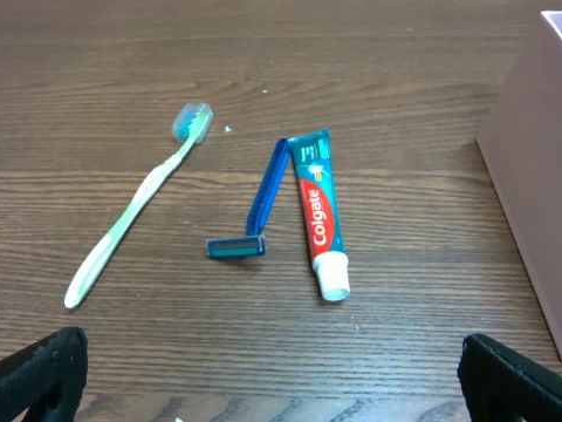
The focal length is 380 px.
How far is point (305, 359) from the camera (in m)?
0.206
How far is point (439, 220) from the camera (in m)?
0.263
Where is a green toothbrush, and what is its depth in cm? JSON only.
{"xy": [193, 121], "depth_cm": 31.4}
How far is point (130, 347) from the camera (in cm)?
21.1
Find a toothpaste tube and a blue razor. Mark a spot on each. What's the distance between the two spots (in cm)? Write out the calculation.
Toothpaste tube: at (310, 145), depth: about 29.3 cm
Blue razor: at (237, 247), depth: about 24.0 cm
Gap across the image: about 9.0 cm
Depth gap = 29.3 - 24.0 = 5.3 cm
Straight-line distance = sqrt(gap across the image^2 + depth gap^2) = sqrt(9.0^2 + 5.3^2) = 10.4 cm
